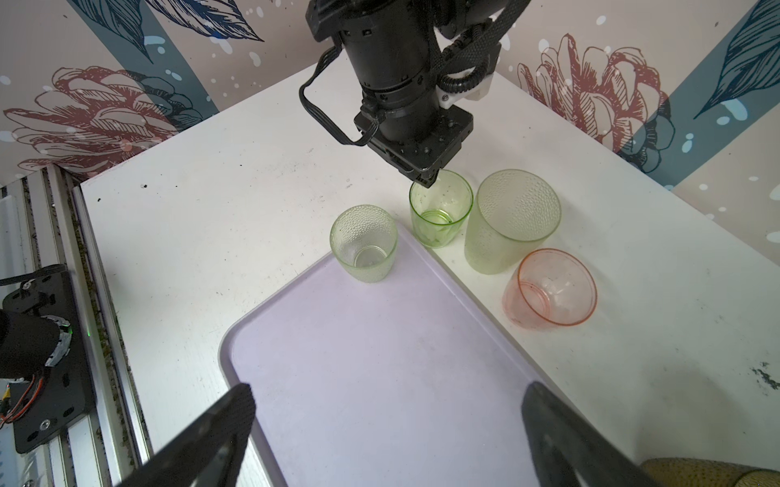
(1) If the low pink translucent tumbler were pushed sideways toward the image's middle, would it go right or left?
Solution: Left.
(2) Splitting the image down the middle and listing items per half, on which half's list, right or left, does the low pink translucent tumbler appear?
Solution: Right.
